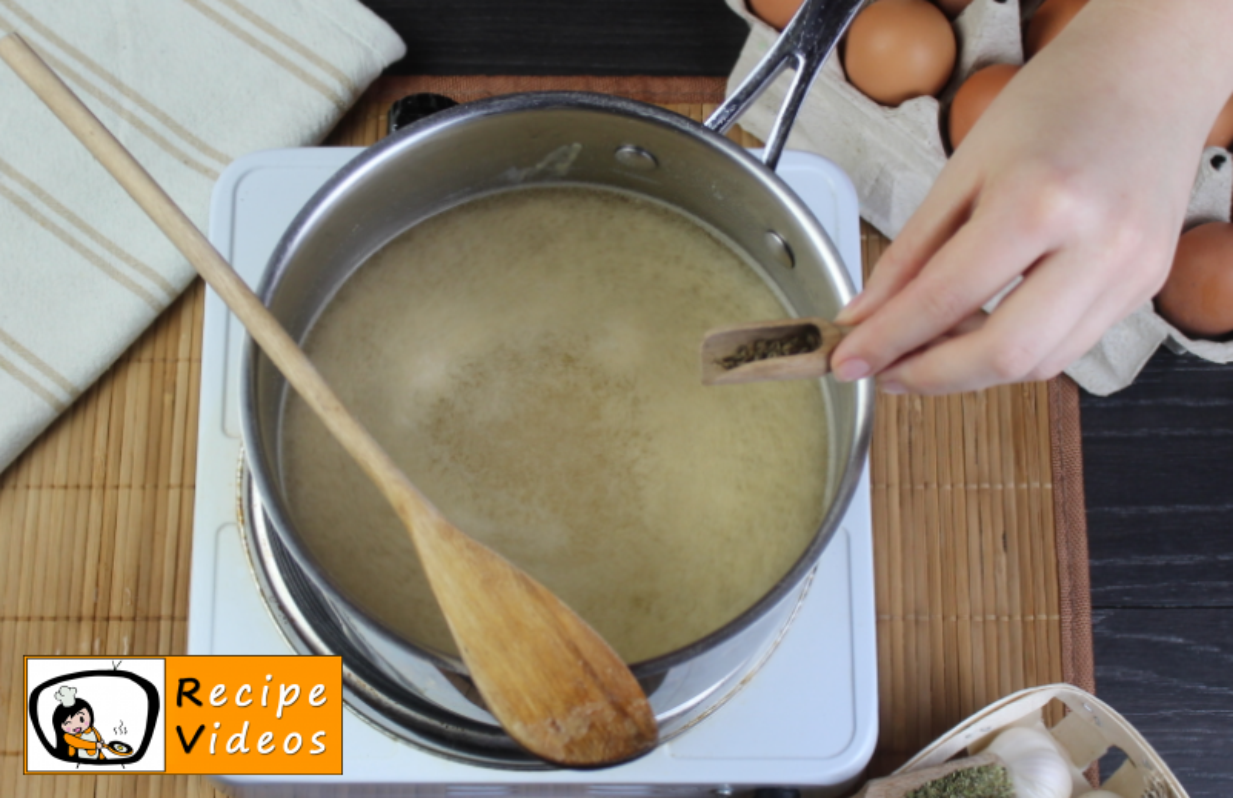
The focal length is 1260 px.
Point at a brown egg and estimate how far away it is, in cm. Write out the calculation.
Location: (977, 99)
Opposite edges: (950, 148), (1004, 63)
Size in pixels = √((1004 − 950)² + (148 − 63)²) = 101 px
Actual size ≈ 4.0 cm
Depth = focal length × actual size / size in pixels = 1260 × 4.0 / 101 = 49.9 cm
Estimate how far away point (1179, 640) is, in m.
0.546
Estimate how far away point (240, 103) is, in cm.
54.4
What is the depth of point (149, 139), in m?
0.539
